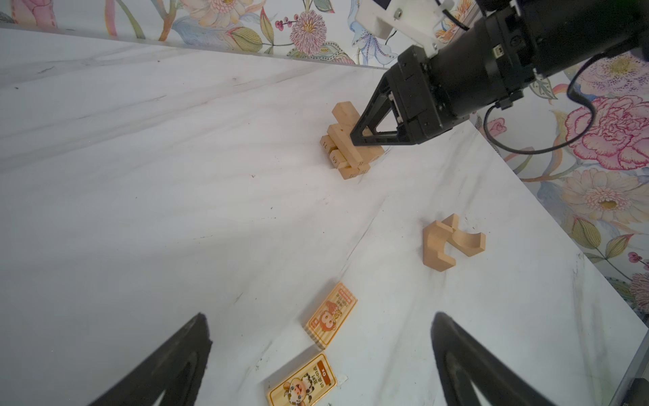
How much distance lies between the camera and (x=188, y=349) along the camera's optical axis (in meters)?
0.080

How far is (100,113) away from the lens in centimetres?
29.2

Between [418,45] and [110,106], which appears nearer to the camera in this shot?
[418,45]

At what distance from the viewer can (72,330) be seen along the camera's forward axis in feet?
0.608

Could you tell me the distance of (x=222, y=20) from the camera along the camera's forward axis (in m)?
0.445

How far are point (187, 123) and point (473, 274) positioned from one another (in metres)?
0.475

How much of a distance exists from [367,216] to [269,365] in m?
0.213

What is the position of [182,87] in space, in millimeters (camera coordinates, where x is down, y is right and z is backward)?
(-162, -220, -359)

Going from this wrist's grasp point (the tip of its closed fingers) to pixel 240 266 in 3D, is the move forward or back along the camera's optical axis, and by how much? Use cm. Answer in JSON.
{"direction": "forward", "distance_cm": 15.6}

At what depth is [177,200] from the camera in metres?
0.267

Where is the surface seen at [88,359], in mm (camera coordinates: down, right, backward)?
(121, -184, -180)

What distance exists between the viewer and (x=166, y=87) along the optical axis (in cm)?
34.9

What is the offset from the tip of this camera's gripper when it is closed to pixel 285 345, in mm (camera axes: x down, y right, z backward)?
(87, -34, -132)

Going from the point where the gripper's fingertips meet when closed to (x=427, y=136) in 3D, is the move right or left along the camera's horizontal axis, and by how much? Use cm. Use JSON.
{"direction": "right", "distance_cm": 8.7}

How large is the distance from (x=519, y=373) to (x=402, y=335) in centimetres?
16.9

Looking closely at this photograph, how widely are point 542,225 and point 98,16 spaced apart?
904 mm

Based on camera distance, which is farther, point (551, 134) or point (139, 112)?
point (551, 134)

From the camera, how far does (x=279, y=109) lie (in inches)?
15.88

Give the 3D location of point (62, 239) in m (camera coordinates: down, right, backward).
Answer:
(0.037, -0.243, -0.214)

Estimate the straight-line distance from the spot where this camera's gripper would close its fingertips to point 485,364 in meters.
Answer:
0.056

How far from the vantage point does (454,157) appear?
50.8 centimetres

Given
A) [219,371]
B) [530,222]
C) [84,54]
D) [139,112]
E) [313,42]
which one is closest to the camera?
[219,371]

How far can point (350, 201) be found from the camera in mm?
348

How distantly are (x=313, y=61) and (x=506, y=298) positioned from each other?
0.604 m

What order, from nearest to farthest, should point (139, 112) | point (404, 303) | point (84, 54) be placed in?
point (404, 303) → point (139, 112) → point (84, 54)

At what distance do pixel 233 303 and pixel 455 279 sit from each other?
306 mm

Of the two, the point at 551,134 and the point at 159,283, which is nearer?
the point at 159,283
